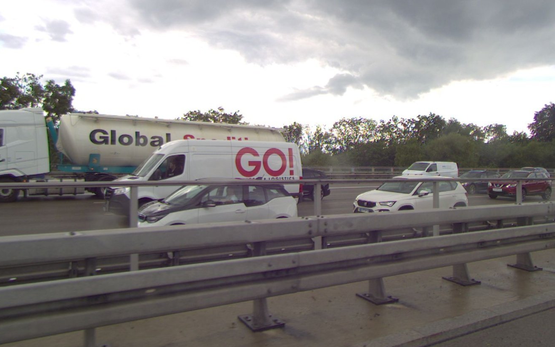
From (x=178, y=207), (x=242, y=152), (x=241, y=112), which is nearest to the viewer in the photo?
(x=178, y=207)

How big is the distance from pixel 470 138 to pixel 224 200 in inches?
2983

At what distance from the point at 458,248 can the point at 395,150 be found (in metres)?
77.2

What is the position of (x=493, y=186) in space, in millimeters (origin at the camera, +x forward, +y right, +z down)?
(23843, 12265, 704)

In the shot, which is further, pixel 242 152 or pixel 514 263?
pixel 242 152

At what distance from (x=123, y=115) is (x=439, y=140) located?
213 feet

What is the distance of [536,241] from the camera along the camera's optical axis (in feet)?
17.1

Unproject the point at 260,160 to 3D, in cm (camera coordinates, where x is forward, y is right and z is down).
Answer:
(1466, -60, -47)

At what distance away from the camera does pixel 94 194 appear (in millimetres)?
19325

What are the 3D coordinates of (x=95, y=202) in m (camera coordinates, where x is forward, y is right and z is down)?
(16.39, -7.25, 1.09)

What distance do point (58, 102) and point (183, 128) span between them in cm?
2711

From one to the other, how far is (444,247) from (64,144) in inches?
737

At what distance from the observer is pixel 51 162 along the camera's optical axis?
1777 centimetres

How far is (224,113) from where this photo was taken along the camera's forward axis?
179 feet

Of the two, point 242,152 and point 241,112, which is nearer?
point 242,152

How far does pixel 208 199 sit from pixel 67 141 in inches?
510

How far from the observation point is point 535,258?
228 inches

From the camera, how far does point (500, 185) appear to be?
77.1 ft

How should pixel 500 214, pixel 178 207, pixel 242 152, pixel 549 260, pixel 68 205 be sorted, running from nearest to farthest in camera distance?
pixel 500 214 → pixel 549 260 → pixel 178 207 → pixel 242 152 → pixel 68 205

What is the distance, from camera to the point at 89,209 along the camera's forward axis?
576 inches

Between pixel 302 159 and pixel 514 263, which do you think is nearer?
pixel 514 263

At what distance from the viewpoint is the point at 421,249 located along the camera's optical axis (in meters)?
4.26

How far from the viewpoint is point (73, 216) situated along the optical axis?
13.1 metres
